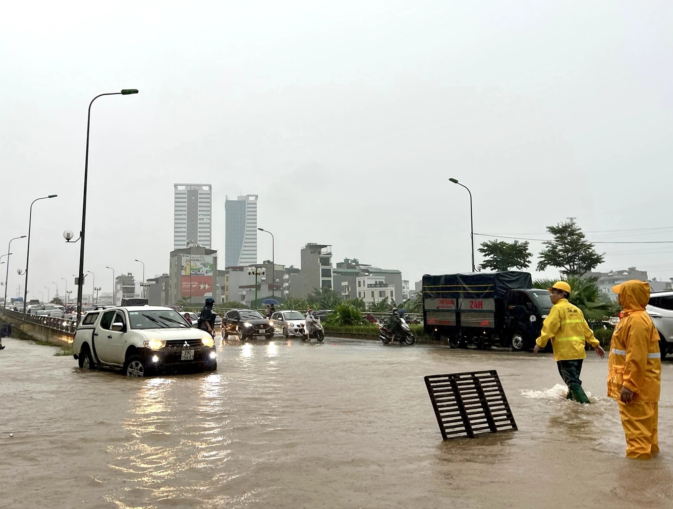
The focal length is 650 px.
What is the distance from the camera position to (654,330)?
6.19 m

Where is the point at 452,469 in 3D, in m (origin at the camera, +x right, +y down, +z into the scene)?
(1.08, 2.00, 6.03)

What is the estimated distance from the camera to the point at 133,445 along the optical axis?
24.0ft

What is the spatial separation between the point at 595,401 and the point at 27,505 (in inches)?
305

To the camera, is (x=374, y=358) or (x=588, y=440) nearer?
(x=588, y=440)

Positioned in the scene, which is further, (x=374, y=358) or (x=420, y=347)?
(x=420, y=347)

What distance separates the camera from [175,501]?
17.1 ft

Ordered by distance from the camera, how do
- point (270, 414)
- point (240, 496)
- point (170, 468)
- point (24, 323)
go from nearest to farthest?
point (240, 496)
point (170, 468)
point (270, 414)
point (24, 323)

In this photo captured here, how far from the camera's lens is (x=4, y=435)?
825cm

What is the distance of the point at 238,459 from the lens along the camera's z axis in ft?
21.6

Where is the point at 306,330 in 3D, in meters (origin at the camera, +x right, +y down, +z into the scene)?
(-1.34, 3.40, 29.03)

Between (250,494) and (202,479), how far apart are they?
72cm

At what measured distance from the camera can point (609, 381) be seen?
649cm

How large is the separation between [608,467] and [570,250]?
143 ft

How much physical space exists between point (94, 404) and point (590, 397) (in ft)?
25.9

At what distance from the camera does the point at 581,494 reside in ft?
16.8

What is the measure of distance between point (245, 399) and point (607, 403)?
5625 mm

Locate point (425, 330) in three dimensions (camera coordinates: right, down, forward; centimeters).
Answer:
(343, 295, 2498)

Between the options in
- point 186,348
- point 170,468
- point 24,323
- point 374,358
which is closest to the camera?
point 170,468

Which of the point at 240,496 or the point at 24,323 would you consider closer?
the point at 240,496

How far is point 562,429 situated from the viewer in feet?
25.4

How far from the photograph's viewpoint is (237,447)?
7123mm

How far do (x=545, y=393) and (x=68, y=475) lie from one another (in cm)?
746
